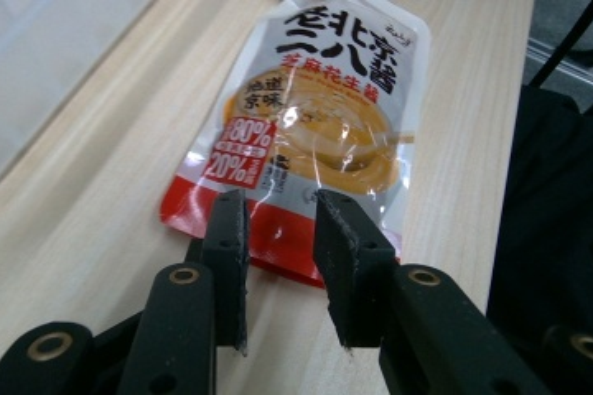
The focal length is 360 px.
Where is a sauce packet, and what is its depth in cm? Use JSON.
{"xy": [310, 127], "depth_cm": 14.3}
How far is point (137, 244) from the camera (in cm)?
13.7
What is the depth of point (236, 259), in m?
0.076
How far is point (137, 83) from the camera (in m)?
0.165
